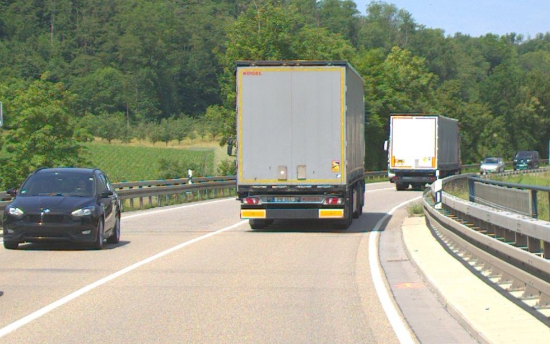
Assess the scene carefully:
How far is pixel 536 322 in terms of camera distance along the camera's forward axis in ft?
58.2

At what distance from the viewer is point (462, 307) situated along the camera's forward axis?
2079cm

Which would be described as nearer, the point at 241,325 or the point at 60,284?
the point at 241,325

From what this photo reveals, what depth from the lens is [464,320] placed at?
1931cm

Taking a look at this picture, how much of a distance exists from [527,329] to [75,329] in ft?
13.9

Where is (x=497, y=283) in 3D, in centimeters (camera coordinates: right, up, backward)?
(273, -136, -2355)

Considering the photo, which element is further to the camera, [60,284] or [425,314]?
[60,284]

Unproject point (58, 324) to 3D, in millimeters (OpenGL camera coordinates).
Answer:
(-2115, -1481, -18738)

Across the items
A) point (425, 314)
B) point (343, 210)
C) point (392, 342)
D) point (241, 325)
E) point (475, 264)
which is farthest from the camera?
point (343, 210)

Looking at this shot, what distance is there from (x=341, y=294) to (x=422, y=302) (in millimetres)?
1707

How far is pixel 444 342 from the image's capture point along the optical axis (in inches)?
678

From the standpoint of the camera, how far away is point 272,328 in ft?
60.3

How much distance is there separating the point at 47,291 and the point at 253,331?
19.3 feet

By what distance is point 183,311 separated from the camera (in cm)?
2050

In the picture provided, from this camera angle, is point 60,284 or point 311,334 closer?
point 311,334

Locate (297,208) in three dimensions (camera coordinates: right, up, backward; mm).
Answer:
(504, -831, -43456)

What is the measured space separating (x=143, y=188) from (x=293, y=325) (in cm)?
4285

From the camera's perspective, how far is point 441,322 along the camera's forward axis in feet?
63.3

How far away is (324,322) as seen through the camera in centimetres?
1928

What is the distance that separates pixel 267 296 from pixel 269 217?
20454 millimetres

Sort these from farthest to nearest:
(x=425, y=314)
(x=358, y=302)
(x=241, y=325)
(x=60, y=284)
(x=60, y=284)
(x=358, y=302)
(x=425, y=314)
(x=241, y=325)

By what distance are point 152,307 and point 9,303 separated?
1.71m

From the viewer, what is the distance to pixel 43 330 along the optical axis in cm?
1799
